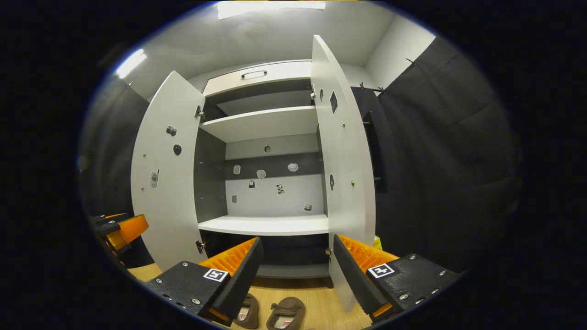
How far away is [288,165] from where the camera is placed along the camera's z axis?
2.387 feet

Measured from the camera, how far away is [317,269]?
419 millimetres

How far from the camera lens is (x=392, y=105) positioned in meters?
0.756

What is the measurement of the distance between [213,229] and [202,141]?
401 millimetres

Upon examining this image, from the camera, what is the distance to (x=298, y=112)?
0.521m

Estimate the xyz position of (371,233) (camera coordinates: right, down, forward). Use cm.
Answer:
(9.3, 8.8, 14.2)

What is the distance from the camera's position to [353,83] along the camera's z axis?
120.0cm

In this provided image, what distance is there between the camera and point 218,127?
546 mm

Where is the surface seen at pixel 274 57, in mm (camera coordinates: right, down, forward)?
(-235, -1495, 1256)

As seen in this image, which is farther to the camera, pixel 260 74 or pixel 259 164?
pixel 259 164

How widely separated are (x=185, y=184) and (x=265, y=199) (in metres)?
0.402

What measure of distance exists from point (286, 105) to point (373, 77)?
4.249 feet

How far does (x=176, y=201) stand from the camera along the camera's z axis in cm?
33.5

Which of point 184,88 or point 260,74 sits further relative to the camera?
point 260,74

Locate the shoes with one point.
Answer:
[285,313]

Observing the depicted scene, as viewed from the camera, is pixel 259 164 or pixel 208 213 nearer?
pixel 208 213

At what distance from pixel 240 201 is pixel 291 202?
271 mm

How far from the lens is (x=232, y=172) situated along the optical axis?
0.736 metres
